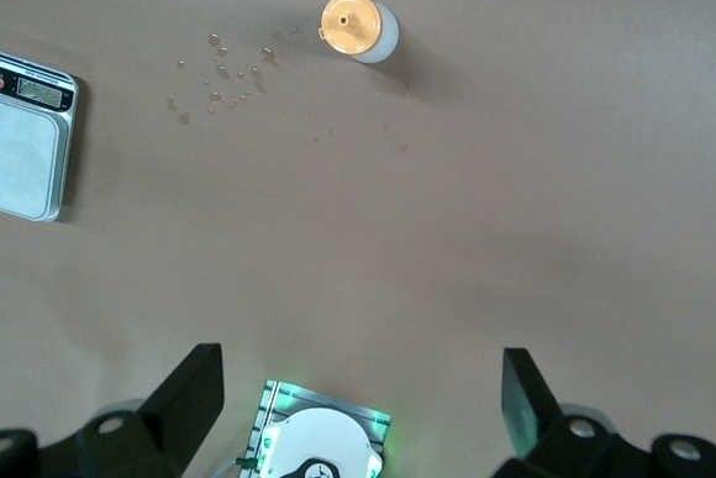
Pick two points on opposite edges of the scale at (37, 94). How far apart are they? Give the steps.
True size ≈ 19.9 cm
Edge pixels: (38, 64), (38, 220)
Apparent size = 220 − 64 = 156 px
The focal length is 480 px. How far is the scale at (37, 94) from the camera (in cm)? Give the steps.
Distance = focal length × true size ÷ apparent size = 480 × 19.9 ÷ 156 = 61.2 cm
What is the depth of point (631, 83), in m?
0.582
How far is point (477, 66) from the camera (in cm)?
58.4
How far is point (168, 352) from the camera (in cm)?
70.4
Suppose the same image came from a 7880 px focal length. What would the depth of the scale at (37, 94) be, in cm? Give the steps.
Distance = focal length × true size ÷ apparent size = 7880 × 19.9 ÷ 156 = 1005.2 cm
